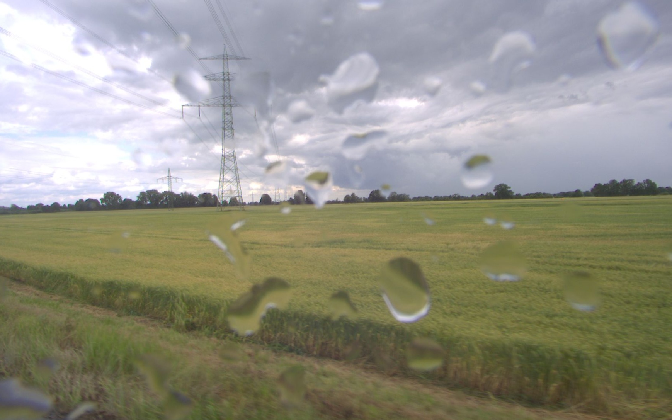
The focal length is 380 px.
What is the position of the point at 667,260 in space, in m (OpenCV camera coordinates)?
(12.09, 1.77, 14.22)

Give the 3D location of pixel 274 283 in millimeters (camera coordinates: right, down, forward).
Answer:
(-1801, 2057, 10912)

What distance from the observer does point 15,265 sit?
14780mm

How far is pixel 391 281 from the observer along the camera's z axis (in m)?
11.0

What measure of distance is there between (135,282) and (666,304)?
1254cm

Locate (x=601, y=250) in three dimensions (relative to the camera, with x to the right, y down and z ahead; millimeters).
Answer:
(11893, 1736, 17391)

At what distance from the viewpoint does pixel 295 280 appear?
11.4 meters

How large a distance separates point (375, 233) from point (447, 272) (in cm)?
1853

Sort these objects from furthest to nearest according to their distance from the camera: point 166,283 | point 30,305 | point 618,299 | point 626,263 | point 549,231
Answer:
point 549,231
point 626,263
point 166,283
point 618,299
point 30,305

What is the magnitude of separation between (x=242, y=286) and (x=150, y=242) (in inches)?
734

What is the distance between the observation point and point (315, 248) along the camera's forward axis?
2050 cm

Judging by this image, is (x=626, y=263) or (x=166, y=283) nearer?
(x=166, y=283)

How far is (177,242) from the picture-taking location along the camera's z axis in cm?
2517

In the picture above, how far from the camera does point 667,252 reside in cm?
1619

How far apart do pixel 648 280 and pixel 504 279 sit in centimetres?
382

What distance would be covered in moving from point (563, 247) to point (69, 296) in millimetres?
20254

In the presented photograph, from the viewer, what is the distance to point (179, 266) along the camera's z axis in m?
14.1

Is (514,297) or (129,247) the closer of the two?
(514,297)

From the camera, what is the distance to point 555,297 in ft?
29.3

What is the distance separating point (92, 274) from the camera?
11709 mm

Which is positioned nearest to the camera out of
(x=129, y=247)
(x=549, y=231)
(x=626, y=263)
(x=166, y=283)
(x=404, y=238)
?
(x=166, y=283)

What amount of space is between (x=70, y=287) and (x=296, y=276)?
7.16 metres

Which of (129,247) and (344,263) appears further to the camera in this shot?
(129,247)
